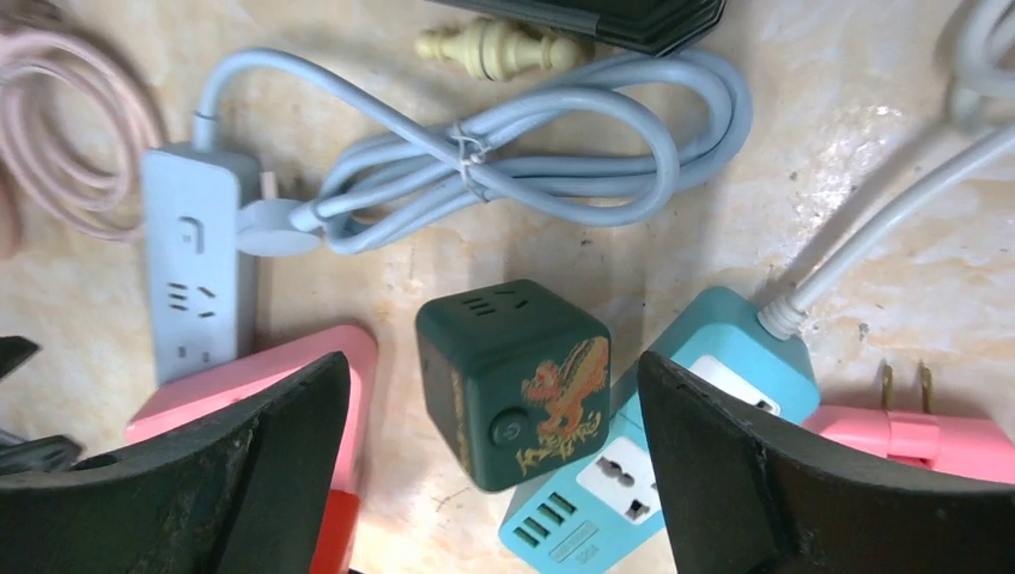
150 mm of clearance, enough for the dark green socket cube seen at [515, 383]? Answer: Yes.
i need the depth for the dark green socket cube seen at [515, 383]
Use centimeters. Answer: 16.9
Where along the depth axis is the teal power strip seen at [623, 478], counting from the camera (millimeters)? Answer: 215
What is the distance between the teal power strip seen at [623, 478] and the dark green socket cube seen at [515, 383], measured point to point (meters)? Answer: 0.081
